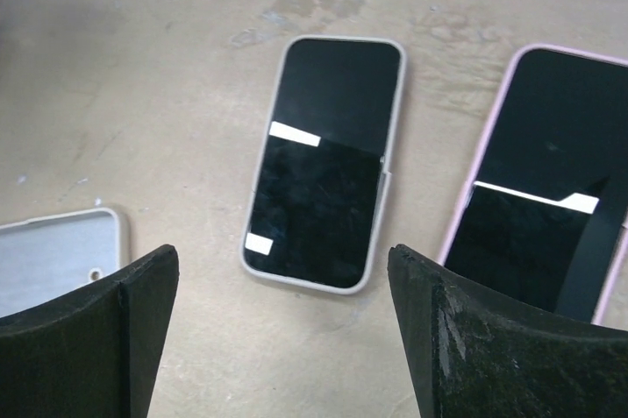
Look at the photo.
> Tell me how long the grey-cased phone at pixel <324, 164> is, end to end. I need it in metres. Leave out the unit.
0.150
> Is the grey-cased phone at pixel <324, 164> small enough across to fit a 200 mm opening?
Yes
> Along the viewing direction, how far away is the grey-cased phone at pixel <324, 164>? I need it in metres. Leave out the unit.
0.217
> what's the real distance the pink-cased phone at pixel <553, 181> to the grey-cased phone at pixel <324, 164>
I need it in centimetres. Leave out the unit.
11.6
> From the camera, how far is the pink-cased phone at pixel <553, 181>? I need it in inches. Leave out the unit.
7.4
